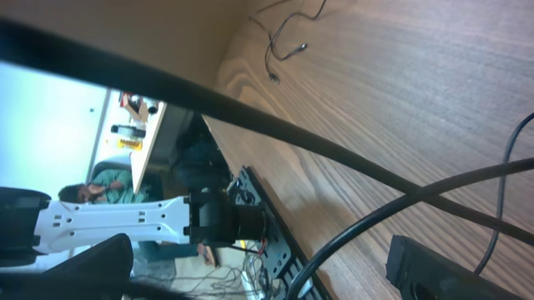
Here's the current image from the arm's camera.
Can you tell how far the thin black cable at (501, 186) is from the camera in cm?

approx. 24.6 cm

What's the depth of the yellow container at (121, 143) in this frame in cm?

approx. 219.7 cm

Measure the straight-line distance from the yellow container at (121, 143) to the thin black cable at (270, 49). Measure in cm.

approx. 197.0 cm

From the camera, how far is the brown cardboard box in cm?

approx. 206.6 cm

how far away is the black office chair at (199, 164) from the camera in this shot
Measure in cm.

approx. 216.0 cm

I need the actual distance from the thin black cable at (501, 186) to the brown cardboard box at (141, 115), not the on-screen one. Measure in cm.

approx. 217.8 cm

